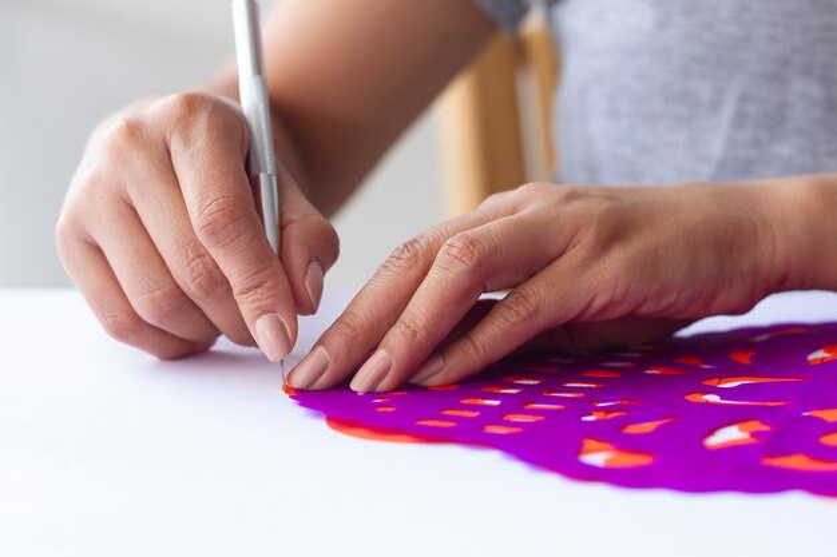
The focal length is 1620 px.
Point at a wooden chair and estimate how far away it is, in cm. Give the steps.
Pixel: (500, 116)
Endpoints: (460, 213), (538, 12)
Size in pixels = √((538 - 460)² + (213 - 12)²) = 216 px
Actual size ≈ 11.0 cm
Distance = focal length · actual size / size in pixels = 1620 · 11.0 / 216 = 82.5 cm
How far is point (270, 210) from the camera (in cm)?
38.9
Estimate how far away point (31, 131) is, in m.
1.157
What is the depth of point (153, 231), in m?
0.386
